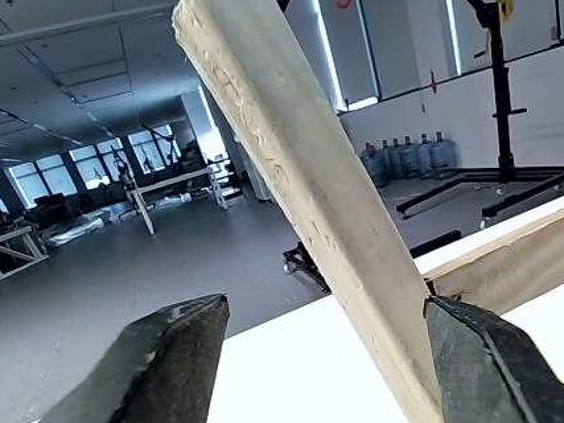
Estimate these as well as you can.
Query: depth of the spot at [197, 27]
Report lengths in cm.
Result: The spot at [197, 27] sits about 10.8 centimeters away.
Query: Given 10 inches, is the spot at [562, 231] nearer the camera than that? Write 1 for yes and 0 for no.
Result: 1
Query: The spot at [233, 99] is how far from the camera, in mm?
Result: About 115 millimeters from the camera.
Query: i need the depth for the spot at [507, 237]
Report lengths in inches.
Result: It's about 5.6 inches away.
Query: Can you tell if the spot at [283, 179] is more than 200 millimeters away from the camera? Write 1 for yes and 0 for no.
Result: 0
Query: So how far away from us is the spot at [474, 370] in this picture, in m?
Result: Roughly 0.064 meters.
